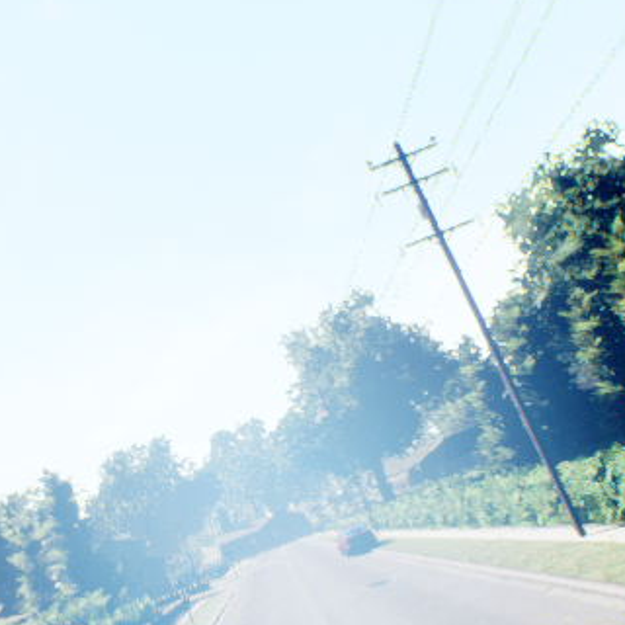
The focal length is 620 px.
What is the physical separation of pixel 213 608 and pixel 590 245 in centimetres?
5101

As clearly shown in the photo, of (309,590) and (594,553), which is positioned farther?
(309,590)

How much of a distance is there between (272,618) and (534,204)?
53.0 meters

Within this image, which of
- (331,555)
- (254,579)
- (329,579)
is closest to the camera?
(329,579)

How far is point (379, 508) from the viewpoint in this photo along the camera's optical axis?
47.1 meters

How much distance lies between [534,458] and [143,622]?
32.4 meters

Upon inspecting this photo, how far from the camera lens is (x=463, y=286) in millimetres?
18592

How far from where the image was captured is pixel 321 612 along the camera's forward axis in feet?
62.0

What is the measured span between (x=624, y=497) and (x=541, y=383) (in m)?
37.7

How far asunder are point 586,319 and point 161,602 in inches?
1739

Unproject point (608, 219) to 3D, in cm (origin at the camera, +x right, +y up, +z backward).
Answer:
(2600, 741, -6450)

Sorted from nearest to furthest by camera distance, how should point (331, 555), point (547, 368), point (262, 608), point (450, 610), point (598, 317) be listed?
point (450, 610) → point (262, 608) → point (331, 555) → point (547, 368) → point (598, 317)

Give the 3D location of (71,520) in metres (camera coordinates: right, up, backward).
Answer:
(-22.87, -19.71, -54.16)

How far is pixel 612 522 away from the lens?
16458 millimetres

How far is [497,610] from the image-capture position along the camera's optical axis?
39.7 ft

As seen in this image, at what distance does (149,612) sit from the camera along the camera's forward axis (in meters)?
31.3

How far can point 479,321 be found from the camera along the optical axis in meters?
18.3

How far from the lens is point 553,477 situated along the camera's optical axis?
16926 mm

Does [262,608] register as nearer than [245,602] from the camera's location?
Yes

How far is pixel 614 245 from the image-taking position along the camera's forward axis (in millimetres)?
56784

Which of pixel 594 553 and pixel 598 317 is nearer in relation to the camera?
pixel 594 553

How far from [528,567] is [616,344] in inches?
1705

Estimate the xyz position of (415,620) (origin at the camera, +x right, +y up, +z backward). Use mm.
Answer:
(2275, -6901, -13496)
